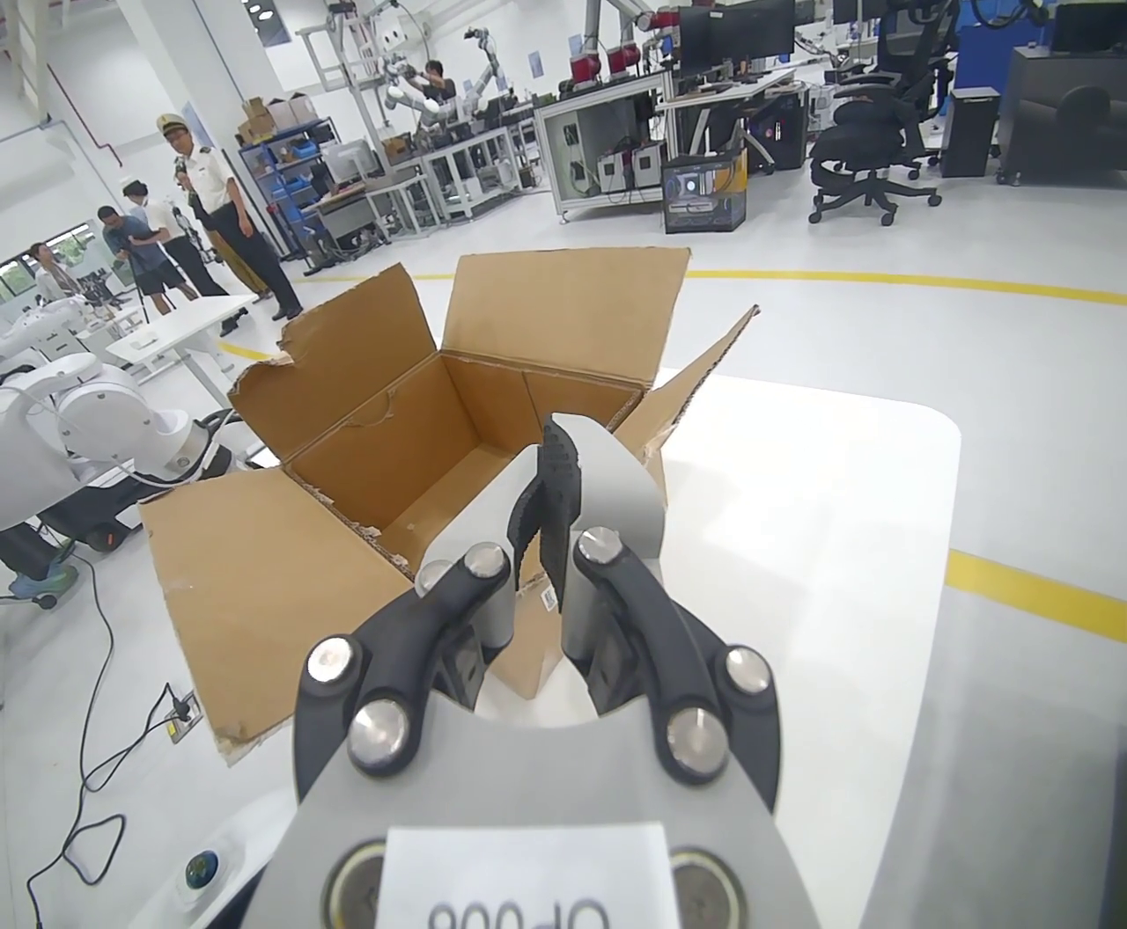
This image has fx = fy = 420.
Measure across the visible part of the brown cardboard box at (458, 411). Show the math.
Actual size: about 43.2 cm
Endpoints: (166, 598), (686, 266)
Apparent size = sqrt((686 - 166)^2 + (598 - 266)^2) = 617 px
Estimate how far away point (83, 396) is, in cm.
36.6
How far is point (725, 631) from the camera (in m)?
0.353
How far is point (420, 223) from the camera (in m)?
5.173
